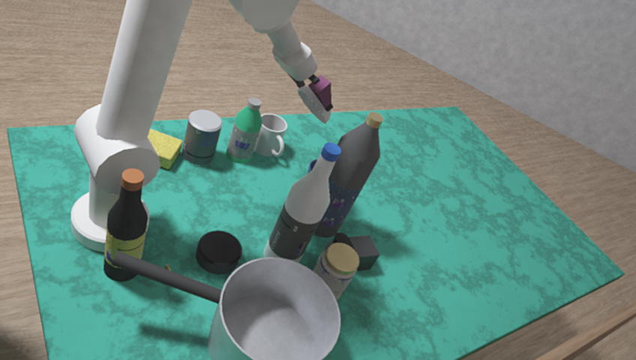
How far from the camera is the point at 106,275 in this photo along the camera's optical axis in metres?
0.817

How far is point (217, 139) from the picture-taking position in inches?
41.65

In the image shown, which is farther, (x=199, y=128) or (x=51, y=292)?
(x=199, y=128)

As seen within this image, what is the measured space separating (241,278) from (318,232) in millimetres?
274

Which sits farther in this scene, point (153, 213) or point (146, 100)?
point (153, 213)

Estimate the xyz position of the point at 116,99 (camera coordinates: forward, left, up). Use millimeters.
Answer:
(679, 289, 116)

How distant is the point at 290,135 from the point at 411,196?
0.367 meters

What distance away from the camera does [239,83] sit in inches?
104.52

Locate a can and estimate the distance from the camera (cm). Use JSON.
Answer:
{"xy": [201, 137], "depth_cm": 102.9}

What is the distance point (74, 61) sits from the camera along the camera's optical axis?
230.5cm

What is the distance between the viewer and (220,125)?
104.5 centimetres

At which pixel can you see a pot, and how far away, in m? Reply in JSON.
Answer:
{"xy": [260, 309], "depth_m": 0.871}

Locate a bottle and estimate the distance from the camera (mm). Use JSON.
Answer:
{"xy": [245, 132], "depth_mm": 1077}

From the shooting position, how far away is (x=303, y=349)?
842 millimetres

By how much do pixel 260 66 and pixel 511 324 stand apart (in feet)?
7.253

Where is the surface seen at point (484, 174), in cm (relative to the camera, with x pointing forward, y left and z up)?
(149.4, -52.7, 1.8)

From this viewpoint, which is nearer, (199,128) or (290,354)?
(290,354)

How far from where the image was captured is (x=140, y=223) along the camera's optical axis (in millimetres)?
742

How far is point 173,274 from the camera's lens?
71.8 cm

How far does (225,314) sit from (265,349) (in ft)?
0.311
